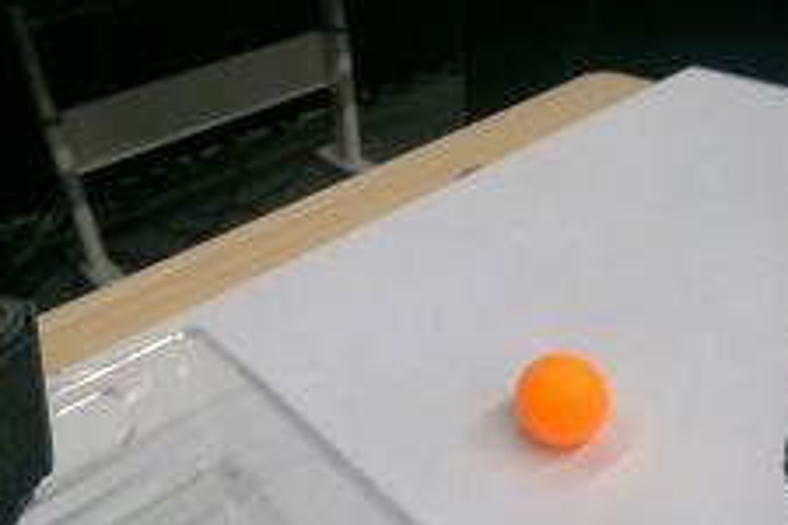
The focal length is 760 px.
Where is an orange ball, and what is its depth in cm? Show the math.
Location: (565, 386)
Endpoints: (516, 400), (607, 400)
Size in the image = 607 - 516 = 91 px
True size: about 3.9 cm
Distance = focal length * true size / size in the image = 760 * 3.9 / 91 = 32.6 cm
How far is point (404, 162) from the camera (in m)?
0.650
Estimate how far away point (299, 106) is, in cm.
256.3
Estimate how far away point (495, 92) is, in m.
1.575
